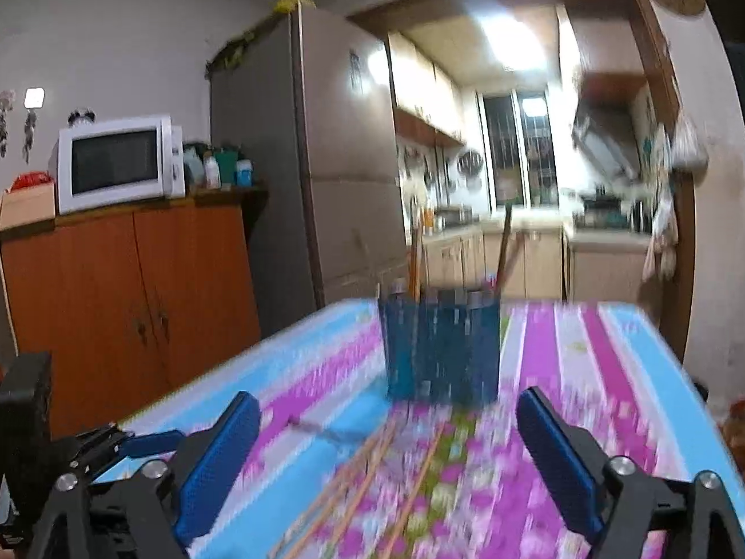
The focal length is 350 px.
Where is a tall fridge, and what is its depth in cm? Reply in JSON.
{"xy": [330, 165], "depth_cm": 109.7}
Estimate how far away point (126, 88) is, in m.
0.867
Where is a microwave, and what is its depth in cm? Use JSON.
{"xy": [116, 165], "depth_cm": 67.5}
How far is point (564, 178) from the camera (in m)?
3.109
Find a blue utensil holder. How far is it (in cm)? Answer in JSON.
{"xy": [442, 351], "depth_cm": 38.9}
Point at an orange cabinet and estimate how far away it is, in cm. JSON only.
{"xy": [124, 302], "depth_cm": 74.4}
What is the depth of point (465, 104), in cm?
328.0
